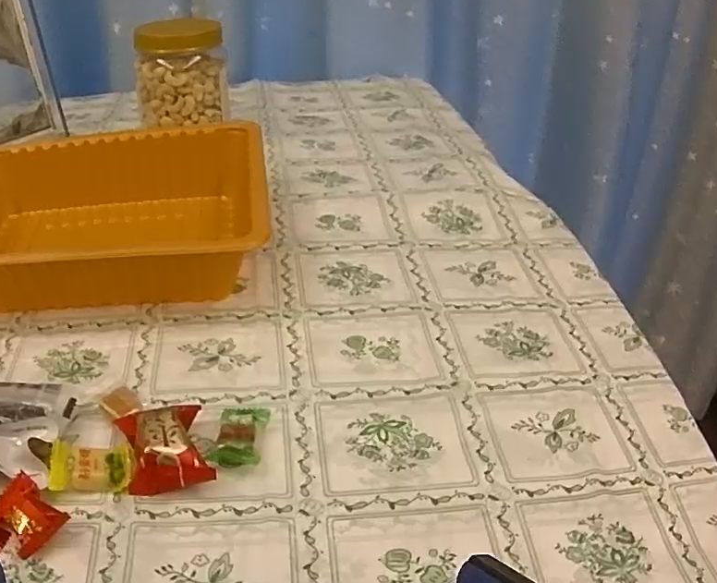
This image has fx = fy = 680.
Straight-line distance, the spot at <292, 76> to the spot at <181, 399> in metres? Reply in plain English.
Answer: Around 0.728 m.
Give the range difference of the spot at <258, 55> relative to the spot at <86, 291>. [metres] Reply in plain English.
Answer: The spot at <258, 55> is farther by 0.535 m.
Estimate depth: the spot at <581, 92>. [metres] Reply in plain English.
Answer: It's 1.056 m away.
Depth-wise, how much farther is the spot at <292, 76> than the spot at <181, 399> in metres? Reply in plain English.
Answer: That's about 0.612 m.
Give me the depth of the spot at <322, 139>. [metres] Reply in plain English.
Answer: Its depth is about 0.759 m.
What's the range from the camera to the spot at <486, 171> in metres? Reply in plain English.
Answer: I'd say 0.688 m.
